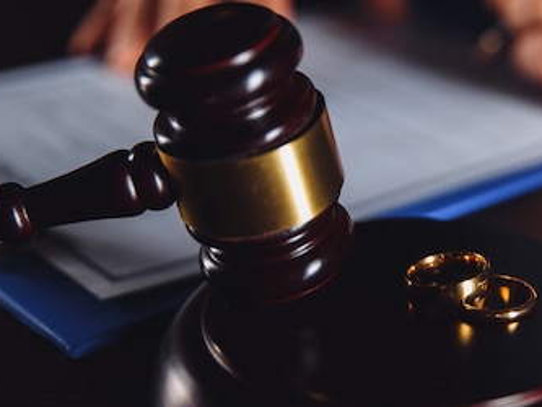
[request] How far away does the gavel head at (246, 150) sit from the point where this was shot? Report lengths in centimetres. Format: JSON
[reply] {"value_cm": 39.6}
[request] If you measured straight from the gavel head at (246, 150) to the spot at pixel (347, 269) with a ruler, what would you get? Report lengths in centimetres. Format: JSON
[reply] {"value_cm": 4.8}
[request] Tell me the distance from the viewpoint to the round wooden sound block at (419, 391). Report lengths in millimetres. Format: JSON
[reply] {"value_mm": 376}
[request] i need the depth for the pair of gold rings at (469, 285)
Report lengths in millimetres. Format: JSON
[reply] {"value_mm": 402}
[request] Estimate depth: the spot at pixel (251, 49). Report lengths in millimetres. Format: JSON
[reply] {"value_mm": 389}
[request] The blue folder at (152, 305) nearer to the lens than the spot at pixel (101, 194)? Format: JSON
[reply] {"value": false}
